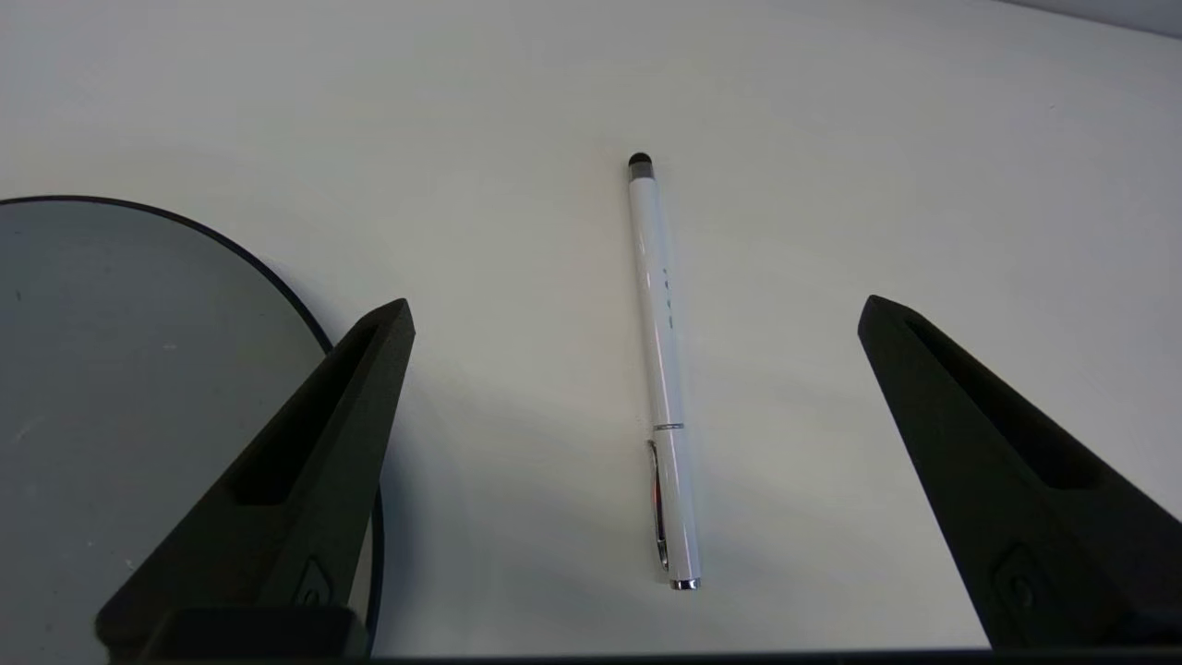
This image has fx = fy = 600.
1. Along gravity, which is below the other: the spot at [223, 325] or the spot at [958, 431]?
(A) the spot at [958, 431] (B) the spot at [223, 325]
B
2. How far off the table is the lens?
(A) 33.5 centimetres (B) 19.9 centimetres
B
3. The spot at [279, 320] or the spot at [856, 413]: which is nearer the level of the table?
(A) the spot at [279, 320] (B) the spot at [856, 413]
B
